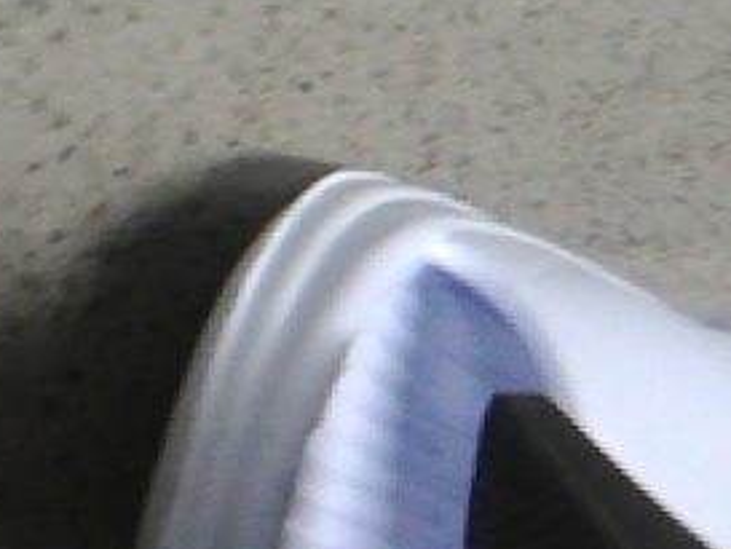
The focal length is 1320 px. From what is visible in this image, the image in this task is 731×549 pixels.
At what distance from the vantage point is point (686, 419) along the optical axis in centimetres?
16.5

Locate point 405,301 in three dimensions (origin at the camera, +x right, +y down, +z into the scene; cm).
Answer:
(0.4, 0.3, 14.6)

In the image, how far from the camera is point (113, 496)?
148 mm

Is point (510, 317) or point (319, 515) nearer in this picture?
point (319, 515)

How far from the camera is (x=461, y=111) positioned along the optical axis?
0.701 feet

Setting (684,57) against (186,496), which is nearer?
(186,496)

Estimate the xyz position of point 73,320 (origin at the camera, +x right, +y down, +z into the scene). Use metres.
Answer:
(-0.032, 0.005, 0.145)

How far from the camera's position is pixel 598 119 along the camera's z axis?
0.25 meters

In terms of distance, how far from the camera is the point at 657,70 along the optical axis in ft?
0.90

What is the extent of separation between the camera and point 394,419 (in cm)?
13.8

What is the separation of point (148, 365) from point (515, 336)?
0.138ft

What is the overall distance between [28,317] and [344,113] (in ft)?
0.21

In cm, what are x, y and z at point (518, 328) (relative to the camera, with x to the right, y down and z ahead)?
(1.7, 0.6, 15.5)

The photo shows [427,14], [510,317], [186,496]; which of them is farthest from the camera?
[427,14]

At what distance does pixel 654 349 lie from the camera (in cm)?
16.8

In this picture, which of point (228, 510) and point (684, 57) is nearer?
point (228, 510)

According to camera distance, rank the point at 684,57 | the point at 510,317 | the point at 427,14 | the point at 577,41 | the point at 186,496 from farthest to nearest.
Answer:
the point at 684,57, the point at 577,41, the point at 427,14, the point at 510,317, the point at 186,496

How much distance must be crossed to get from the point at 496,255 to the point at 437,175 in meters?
0.05

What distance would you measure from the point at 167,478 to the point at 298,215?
3.5cm

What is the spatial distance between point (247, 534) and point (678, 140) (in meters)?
0.18

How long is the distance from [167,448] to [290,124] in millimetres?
64

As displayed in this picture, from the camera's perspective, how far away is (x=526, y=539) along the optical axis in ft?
0.35

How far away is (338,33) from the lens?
18.8 cm
